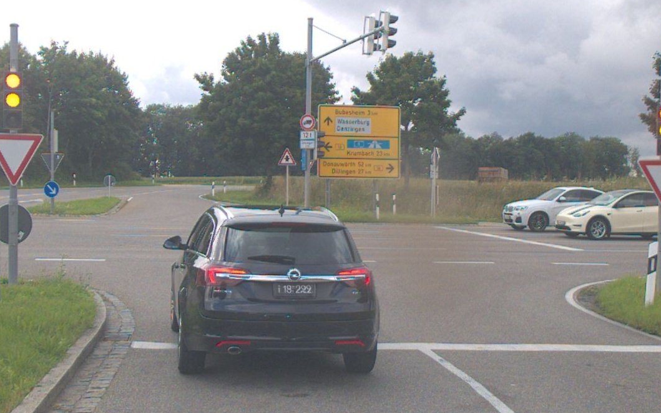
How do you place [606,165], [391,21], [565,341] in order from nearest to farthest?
[565,341] < [606,165] < [391,21]

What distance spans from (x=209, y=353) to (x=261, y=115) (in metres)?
59.2

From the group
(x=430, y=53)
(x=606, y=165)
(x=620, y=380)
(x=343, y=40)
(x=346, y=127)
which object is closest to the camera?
(x=620, y=380)

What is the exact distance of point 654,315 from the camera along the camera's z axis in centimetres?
1335

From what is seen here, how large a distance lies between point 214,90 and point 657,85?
29978mm

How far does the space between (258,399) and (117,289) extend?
28.5 feet

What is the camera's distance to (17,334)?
935 cm

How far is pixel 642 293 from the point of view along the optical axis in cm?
1636

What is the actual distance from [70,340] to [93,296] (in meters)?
4.33

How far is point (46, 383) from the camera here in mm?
7669

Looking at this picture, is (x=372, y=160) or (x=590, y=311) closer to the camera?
(x=590, y=311)

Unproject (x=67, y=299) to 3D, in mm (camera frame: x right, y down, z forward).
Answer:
(-3355, 1128, 12796)

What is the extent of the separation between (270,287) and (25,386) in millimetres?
2132

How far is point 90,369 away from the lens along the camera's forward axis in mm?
9208

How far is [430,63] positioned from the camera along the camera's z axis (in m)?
57.7

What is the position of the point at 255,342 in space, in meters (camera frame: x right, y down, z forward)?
(-0.62, 1.07, 8.31)

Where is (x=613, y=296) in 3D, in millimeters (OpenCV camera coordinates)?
(4564, 1381, 16351)

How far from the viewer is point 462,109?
2322 inches

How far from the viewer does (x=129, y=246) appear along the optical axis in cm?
2487

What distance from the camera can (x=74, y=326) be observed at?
34.1 ft

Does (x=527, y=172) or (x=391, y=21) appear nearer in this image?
(x=391, y=21)

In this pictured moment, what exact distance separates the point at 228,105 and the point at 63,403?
6268 centimetres

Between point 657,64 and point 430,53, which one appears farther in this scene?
point 430,53
